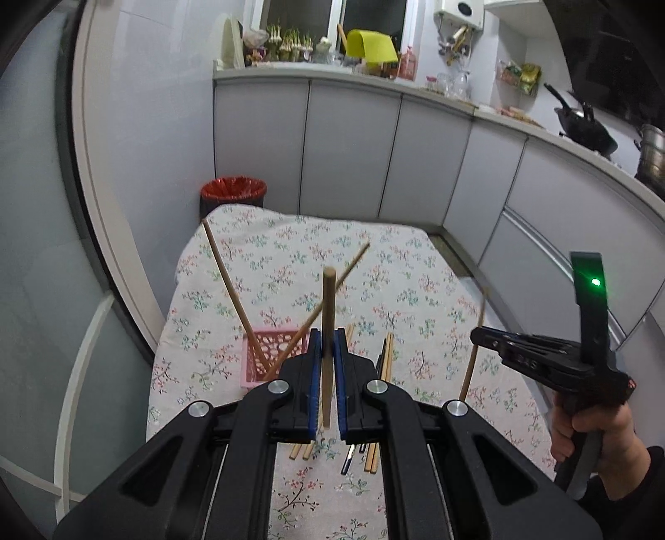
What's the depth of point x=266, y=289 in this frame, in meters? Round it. Approx. 0.47 meters
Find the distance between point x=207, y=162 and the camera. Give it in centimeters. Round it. Approx. 90 centimeters
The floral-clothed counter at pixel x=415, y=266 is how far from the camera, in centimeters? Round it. Approx. 58 centimeters
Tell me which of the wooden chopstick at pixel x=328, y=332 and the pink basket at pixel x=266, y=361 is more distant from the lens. The pink basket
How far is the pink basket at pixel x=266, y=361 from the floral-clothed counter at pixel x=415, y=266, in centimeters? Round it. Approx. 42 centimeters
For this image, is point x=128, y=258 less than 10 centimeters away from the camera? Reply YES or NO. NO
